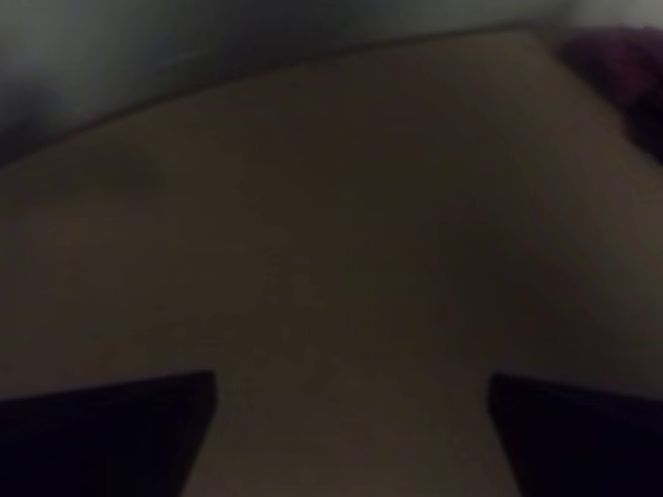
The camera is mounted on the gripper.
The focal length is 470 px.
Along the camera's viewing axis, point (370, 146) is 42 centimeters out.
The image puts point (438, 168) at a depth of 42 centimeters.
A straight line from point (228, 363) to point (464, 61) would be 45 centimeters long.
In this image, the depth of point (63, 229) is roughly 34 centimeters.
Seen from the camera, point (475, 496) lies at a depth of 26 centimeters.
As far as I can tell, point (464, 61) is 53 centimeters from the camera.
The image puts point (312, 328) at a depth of 32 centimeters.
